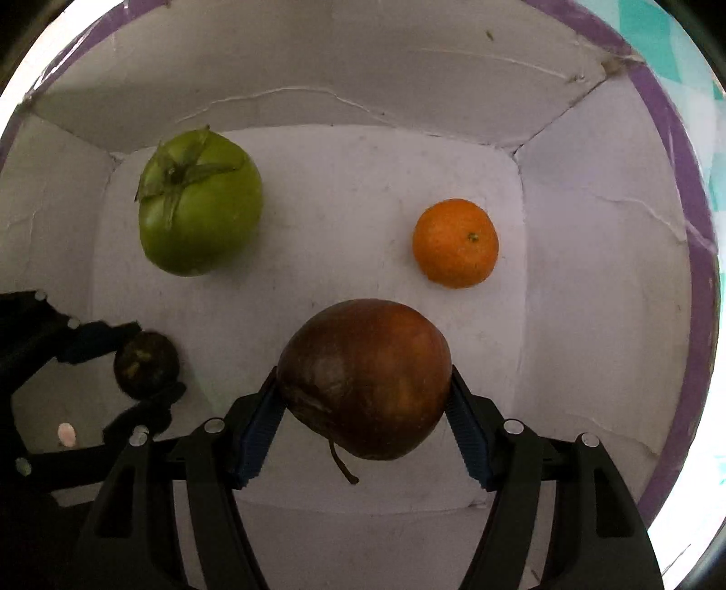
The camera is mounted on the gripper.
Give me the range from the camera to the surface at x=577, y=400.
Answer:
99 mm
please estimate depth for the surface at x=405, y=443
Answer:
83 mm
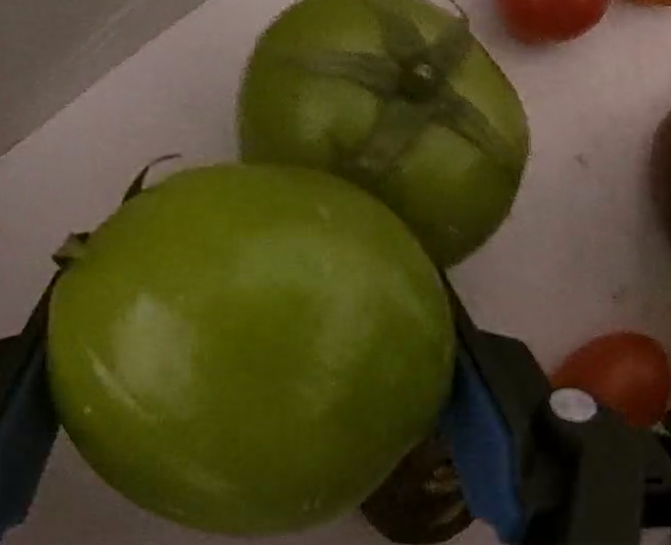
Give me the range from the camera to the surface at x=307, y=350.
Answer:
80 mm
please estimate depth for the surface at x=182, y=370
Answer:
76 mm
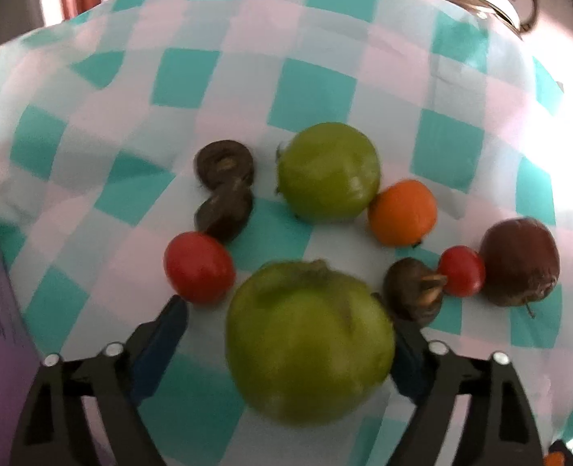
Give me the range from the camera to the surface at x=150, y=211.
Answer:
151 mm
please estimate depth for the surface at x=165, y=56
Answer:
158 mm
